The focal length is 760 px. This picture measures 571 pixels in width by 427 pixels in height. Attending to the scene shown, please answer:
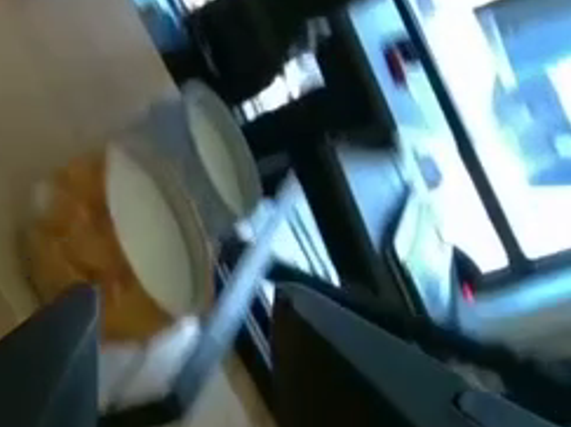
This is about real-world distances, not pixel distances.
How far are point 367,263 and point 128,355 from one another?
30.67 inches

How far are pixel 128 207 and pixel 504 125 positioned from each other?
3.480 m

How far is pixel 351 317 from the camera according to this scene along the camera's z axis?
0.319 ft

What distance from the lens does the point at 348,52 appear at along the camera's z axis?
3.270 feet

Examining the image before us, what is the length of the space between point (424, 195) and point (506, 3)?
19.25 inches

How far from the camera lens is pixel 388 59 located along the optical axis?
3.731 ft

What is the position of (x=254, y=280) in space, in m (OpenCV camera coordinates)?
(-0.012, 0.024, 0.283)

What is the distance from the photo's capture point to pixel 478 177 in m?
3.612

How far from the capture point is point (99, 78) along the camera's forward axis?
30.6cm

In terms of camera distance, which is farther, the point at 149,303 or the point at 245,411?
the point at 245,411

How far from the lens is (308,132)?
102.3 cm

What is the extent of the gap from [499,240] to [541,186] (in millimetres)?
290

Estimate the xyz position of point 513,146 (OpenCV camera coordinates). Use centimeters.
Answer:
(94.8, -29.4, 356.0)

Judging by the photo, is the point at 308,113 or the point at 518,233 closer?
the point at 308,113

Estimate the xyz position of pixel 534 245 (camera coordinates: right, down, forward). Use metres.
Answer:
(1.049, 0.133, 3.642)

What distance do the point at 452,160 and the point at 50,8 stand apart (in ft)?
11.266

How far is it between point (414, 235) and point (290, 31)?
2.168ft

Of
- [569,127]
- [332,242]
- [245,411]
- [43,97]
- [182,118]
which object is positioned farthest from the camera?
[569,127]

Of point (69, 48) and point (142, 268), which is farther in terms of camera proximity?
point (69, 48)

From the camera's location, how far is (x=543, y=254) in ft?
11.967

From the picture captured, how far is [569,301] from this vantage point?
3457 millimetres

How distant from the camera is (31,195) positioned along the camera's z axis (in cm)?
23.2

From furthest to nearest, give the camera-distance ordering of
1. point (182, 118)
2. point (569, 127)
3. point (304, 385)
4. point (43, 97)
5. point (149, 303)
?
1. point (569, 127)
2. point (182, 118)
3. point (43, 97)
4. point (149, 303)
5. point (304, 385)
